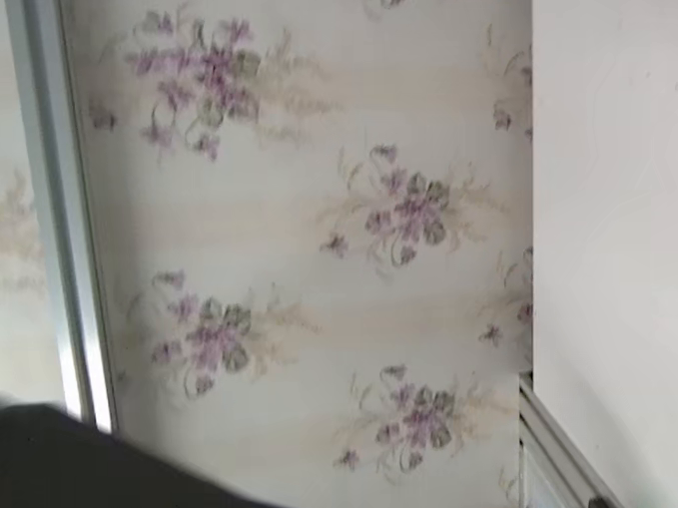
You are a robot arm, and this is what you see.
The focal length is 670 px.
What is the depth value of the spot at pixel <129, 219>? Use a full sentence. The camera depth at the spot at pixel <129, 219> is 686 mm.
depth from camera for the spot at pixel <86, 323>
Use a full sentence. As far as I can tell, the spot at pixel <86, 323> is 664 mm from the camera.
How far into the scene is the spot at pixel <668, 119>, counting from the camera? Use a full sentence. The spot at pixel <668, 119> sits 365 mm from the camera.
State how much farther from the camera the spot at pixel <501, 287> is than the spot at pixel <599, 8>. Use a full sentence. The spot at pixel <501, 287> is farther from the camera than the spot at pixel <599, 8> by 264 mm.
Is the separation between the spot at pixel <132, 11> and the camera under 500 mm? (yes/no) No
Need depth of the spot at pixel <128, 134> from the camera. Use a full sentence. The spot at pixel <128, 134> appears at a camera distance of 669 mm.
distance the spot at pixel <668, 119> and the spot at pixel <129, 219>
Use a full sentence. The estimated distance from the spot at pixel <129, 219> to the spot at pixel <668, 119> is 481 mm.
